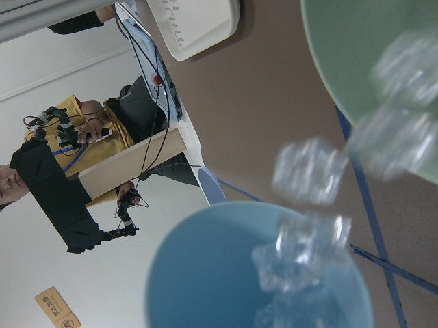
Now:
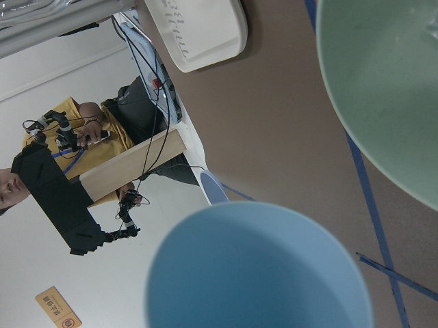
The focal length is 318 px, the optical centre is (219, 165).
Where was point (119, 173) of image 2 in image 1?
[118, 171]
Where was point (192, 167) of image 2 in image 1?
[192, 167]
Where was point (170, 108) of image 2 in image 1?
[170, 106]
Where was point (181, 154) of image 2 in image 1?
[181, 153]
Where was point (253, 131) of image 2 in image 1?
[247, 120]
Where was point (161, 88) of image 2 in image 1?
[161, 85]
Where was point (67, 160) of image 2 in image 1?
[67, 158]
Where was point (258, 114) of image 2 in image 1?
[251, 101]
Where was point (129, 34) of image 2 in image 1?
[130, 30]
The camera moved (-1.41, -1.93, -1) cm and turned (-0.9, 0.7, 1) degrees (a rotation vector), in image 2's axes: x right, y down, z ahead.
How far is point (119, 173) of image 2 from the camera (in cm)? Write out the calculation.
Match in image 1: (118, 171)
Lens distortion: small
With the camera's turn undone = (118, 171) rotated by (0.9, -0.7, -1) degrees = (114, 168)
Parallax in x = 114 − 119 = -5 px, too small to triangulate
Depth by eye ≈ 115.9 cm
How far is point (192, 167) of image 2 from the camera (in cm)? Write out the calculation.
Match in image 1: (192, 167)
Lens distortion: small
With the camera's turn undone = (192, 167) rotated by (0.9, -0.7, -1) degrees = (188, 163)
Parallax in x = 188 − 192 = -4 px, too small to triangulate
Depth by eye ≈ 132.9 cm
